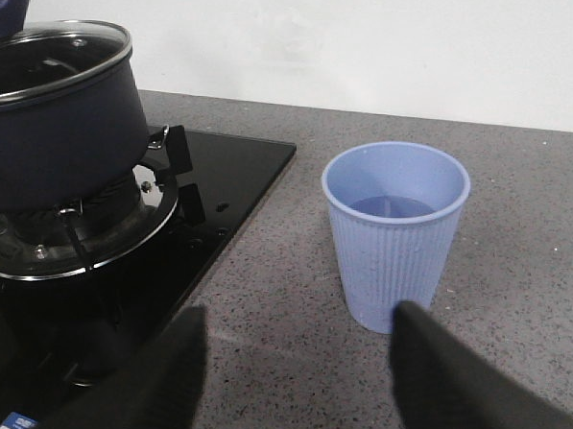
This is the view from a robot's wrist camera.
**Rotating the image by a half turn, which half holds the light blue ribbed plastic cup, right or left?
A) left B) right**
A

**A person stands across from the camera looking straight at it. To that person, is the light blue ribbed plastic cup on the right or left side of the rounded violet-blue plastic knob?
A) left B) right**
A

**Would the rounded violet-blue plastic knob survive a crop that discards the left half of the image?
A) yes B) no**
B

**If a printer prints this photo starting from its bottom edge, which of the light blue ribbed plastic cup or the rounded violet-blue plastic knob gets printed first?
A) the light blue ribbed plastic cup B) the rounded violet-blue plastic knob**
A

